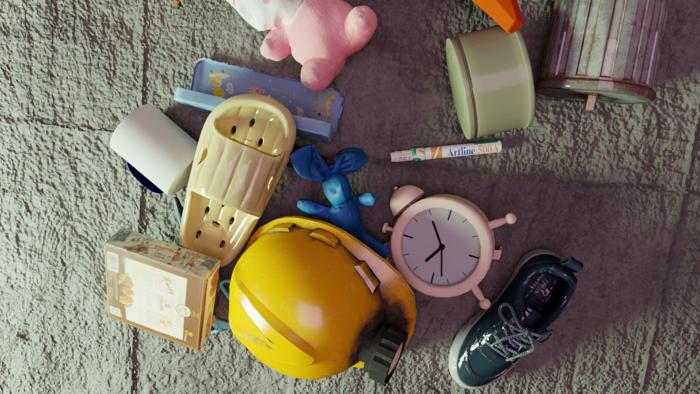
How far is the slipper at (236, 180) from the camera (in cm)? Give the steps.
Edges: (267, 96), (199, 253)
Actual size across the view ≈ 21.3 cm
Size in the image = √((267 − 199)² + (253 − 96)²) = 171 px
Focal length ≈ 500 px
Depth = focal length × actual size / size in the image = 500 × 21.3 / 171 = 62.3 cm
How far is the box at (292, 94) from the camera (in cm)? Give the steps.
Edges: (176, 87), (337, 126)
Actual size across the view ≈ 21.7 cm
Size in the image = √((337 − 176)² + (126 − 87)²) = 166 px
Depth = focal length × actual size / size in the image = 500 × 21.7 / 166 = 65.4 cm
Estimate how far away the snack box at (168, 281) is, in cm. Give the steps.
Edges: (104, 268), (214, 307)
Actual size across the view ≈ 15.9 cm
Size in the image = √((214 − 104)² + (307 − 268)²) = 117 px
Depth = focal length × actual size / size in the image = 500 × 15.9 / 117 = 67.9 cm
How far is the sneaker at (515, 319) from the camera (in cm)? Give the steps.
Edges: (572, 257), (460, 386)
Actual size across the view ≈ 22.8 cm
Size in the image = √((572 − 460)² + (386 − 257)²) = 171 px
Depth = focal length × actual size / size in the image = 500 × 22.8 / 171 = 66.7 cm
